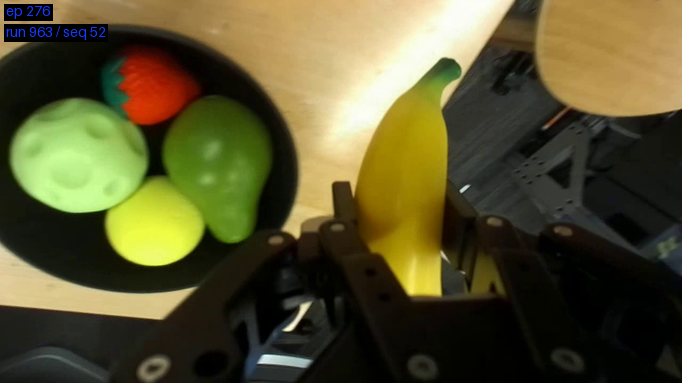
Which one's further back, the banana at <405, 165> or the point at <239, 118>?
The point at <239, 118>.
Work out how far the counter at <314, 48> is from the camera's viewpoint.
259 millimeters.
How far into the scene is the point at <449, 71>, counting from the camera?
175 millimeters.
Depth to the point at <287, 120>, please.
285 millimeters.
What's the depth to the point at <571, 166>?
1274 millimeters.
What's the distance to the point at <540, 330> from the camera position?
73 millimeters.
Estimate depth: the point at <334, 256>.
107 millimeters.
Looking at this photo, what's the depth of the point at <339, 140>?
304 millimeters.
